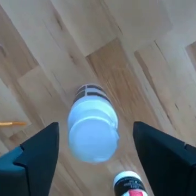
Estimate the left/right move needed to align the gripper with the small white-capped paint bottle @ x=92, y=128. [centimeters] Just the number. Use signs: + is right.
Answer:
-0.5
